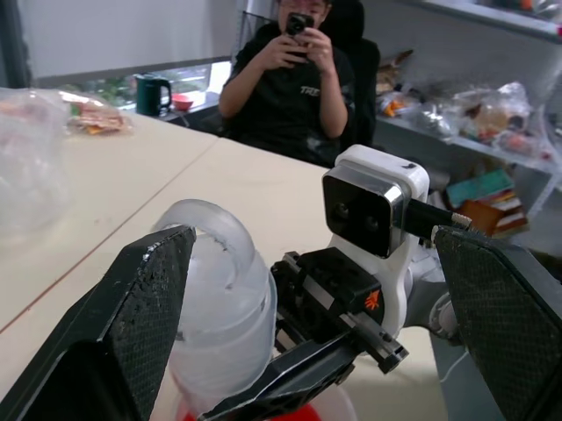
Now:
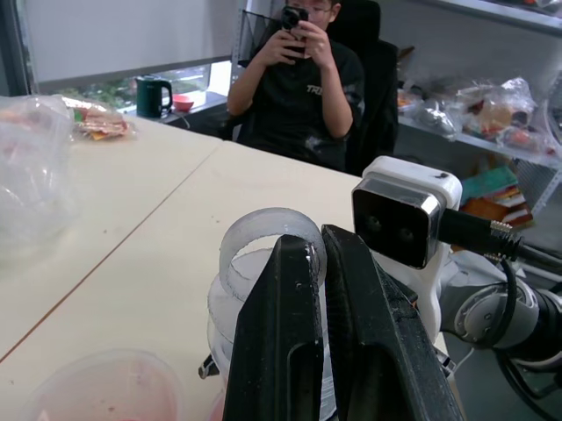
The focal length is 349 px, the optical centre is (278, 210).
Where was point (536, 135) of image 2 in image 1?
[531, 139]
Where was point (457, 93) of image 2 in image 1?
[454, 96]
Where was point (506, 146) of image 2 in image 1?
[502, 150]
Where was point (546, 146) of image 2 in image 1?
[541, 151]
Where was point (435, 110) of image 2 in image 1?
[433, 113]
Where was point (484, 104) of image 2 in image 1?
[481, 108]
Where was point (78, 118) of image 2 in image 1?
[75, 113]
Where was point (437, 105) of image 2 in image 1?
[435, 108]
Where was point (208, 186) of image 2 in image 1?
[201, 181]
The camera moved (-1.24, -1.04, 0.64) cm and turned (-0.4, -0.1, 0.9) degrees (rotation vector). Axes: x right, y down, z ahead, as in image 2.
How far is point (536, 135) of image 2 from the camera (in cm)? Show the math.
In image 1: (531, 139)
Lens distortion: too large to triangulate
Estimated depth ≈ 137.3 cm
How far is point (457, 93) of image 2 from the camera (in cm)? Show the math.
In image 1: (454, 96)
Lens distortion: small
Corrected for the turn = (454, 96) rotated by (0.4, 0.1, -0.9) degrees = (453, 90)
Parallax in x = 453 - 457 = -4 px, too small to triangulate
Estimated depth ≈ 144.1 cm
